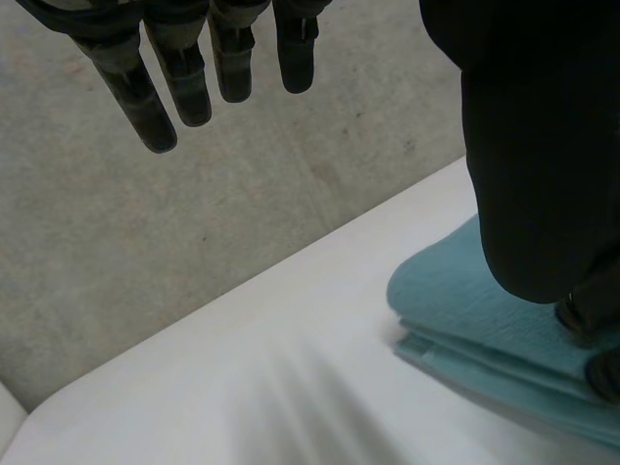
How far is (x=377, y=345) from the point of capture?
1.145ft

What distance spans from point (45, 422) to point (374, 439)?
48.1 cm

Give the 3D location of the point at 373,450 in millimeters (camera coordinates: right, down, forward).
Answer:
(42, 146, 254)

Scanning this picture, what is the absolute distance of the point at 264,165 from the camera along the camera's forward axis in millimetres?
656

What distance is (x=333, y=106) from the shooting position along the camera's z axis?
0.681 metres

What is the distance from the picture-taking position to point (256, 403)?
1.138ft

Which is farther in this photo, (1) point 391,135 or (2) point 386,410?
(1) point 391,135

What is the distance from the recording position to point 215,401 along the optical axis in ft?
1.219

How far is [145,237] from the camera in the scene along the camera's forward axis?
60.9 centimetres

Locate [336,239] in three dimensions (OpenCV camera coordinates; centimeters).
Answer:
(4.6, 1.2, 66.9)

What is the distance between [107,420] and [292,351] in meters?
0.231

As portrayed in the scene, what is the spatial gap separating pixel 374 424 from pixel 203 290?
442 millimetres

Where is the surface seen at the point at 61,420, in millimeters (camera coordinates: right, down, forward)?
(-321, 243, 490)

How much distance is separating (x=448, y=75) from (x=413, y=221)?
0.345 metres

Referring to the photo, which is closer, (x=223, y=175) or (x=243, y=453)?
(x=243, y=453)

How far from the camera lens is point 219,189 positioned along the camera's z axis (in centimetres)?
63.6

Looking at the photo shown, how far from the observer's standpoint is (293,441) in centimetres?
29.0

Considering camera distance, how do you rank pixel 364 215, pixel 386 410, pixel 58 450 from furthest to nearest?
pixel 364 215 → pixel 58 450 → pixel 386 410

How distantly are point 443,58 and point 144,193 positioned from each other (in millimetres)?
602

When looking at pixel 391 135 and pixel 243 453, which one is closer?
pixel 243 453

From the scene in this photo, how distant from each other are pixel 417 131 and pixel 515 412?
0.605 m

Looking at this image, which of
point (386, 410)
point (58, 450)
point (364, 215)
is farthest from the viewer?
point (364, 215)

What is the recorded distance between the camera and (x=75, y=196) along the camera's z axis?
22.42 inches
